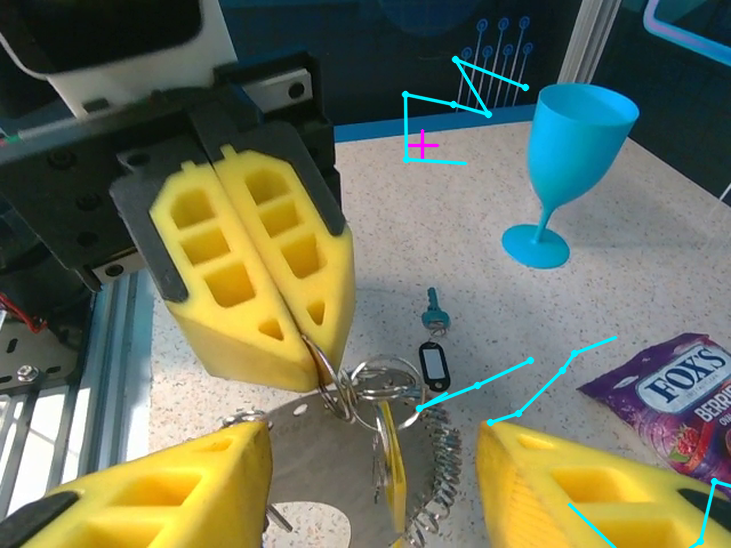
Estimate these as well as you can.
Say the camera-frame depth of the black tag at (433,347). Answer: About 15.7 in from the camera.
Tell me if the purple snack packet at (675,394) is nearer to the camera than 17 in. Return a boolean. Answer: True
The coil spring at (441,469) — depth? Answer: Estimated at 5.3 in.
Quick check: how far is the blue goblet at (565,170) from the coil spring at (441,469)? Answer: It comes to 13.4 in.
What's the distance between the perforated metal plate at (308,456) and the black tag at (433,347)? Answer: That's roughly 11.2 in.
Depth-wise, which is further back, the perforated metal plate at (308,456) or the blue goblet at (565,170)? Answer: the blue goblet
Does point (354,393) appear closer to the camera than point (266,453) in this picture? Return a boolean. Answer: False
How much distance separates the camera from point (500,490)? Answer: 3.1 in, roughly.
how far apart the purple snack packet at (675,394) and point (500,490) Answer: 13.5 in or so.
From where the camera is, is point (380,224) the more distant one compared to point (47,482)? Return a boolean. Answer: True
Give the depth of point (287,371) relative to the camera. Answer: It's 4.3 in away.
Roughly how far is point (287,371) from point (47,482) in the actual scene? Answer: Somewhere around 12.1 in.
